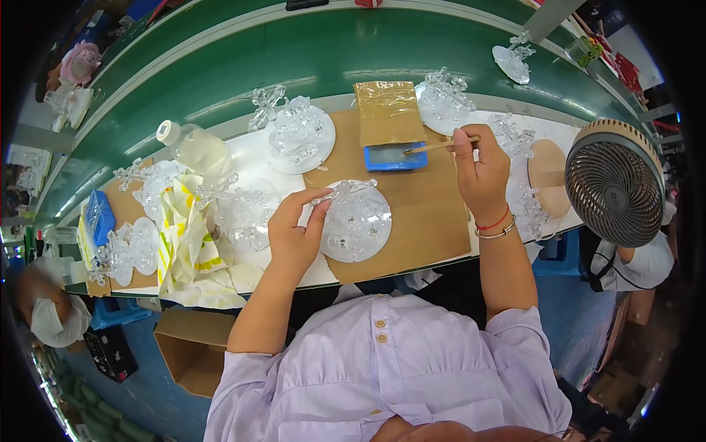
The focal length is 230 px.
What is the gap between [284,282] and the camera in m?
0.286

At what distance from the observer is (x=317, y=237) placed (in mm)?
281

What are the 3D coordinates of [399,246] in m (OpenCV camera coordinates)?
(0.086, 0.026, 0.371)

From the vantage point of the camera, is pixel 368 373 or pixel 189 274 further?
pixel 189 274

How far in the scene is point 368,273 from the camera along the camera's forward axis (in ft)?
1.225

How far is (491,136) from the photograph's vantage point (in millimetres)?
183

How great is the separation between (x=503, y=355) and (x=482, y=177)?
0.217 meters

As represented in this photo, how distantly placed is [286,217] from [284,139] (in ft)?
0.585

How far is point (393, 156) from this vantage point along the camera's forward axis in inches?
13.59

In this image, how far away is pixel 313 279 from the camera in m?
0.369

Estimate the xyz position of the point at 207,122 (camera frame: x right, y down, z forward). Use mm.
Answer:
(-303, -233, 380)

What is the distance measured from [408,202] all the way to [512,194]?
0.207m

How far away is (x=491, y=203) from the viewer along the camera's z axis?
219mm

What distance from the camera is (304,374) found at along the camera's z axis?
8.45 inches

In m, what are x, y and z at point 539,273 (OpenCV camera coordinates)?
(1.169, 0.263, 1.001)

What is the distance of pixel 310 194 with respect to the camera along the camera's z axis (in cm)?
25.6

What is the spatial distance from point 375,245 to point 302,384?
234mm

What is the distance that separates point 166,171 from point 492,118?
0.653 metres

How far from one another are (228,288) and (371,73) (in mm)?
497
